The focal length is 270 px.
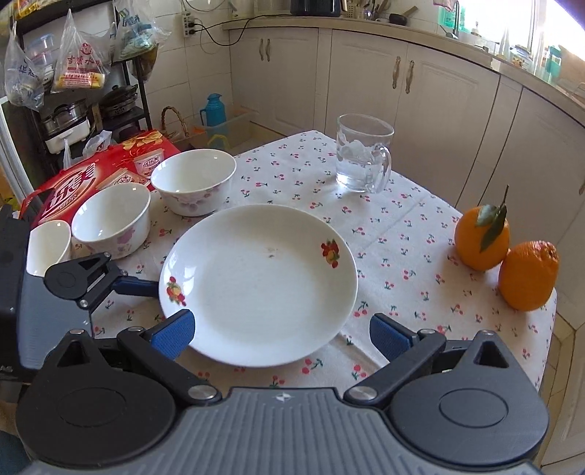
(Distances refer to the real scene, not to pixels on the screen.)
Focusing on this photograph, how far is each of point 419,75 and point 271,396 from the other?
113.8cm

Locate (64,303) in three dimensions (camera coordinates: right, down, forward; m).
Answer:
(-0.169, 0.040, 0.158)

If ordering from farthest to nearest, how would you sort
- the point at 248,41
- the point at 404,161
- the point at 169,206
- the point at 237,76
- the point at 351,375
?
1. the point at 237,76
2. the point at 248,41
3. the point at 404,161
4. the point at 169,206
5. the point at 351,375

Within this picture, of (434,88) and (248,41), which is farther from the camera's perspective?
(248,41)

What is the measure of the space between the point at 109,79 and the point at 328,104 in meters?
1.24

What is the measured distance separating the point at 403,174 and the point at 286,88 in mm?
807

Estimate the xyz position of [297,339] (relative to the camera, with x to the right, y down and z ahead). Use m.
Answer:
(0.012, 0.076, 0.229)

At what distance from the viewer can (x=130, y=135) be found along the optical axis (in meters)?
1.26

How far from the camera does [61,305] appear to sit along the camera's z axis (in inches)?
6.08

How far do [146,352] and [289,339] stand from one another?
0.17 metres

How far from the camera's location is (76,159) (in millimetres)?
887

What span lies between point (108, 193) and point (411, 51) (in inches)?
42.59

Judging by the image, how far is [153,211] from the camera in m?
0.35

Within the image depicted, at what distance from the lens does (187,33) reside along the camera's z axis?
1.17 metres

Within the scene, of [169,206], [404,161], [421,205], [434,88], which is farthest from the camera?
[404,161]

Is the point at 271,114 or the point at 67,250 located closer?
the point at 67,250

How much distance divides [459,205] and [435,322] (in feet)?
3.09

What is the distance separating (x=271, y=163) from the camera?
0.44 metres

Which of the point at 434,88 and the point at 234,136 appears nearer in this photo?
the point at 434,88

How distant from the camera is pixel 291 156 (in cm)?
45.3

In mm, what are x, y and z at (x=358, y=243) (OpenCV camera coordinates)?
(89, -9, 315)

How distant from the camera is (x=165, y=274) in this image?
0.24 meters

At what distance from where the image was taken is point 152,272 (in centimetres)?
28.2
